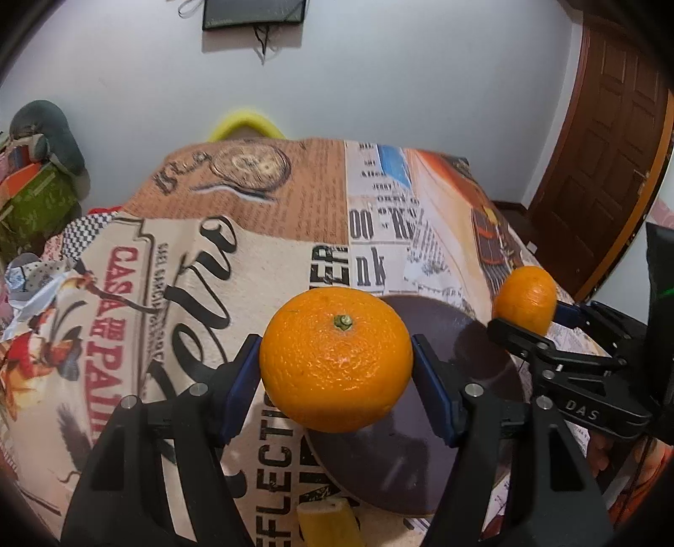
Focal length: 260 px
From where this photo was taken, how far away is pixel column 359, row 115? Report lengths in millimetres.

~1053 millimetres

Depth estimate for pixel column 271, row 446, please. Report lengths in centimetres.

~14.3 centimetres

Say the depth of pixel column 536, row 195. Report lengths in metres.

~1.585 metres

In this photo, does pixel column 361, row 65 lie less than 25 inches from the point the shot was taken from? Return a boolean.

False

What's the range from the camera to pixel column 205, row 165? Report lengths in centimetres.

~32.4 centimetres

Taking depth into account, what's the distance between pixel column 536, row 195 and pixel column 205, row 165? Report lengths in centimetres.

~225.6 centimetres

